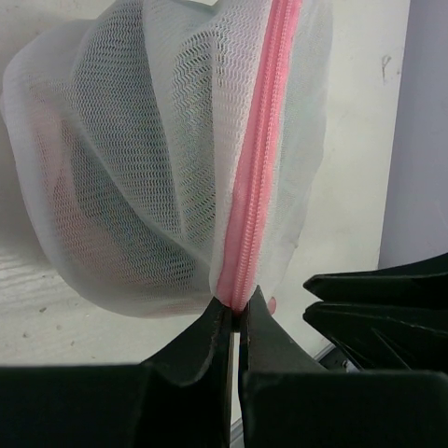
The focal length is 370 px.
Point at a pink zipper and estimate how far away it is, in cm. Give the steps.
Position in the image: (253, 184)
Endpoints: (241, 151), (275, 156)
Span in pixels = √((275 − 241)² + (156 − 151)²) = 34 px
Actual span ≈ 1.0 cm
Depth = focal length × actual span ÷ span in pixels = 370 × 1.0 ÷ 34 = 10.9 cm
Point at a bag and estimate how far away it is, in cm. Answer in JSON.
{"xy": [163, 119], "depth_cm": 12.6}
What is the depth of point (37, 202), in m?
0.148
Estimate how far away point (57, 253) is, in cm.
15.1
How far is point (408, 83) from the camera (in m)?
0.688
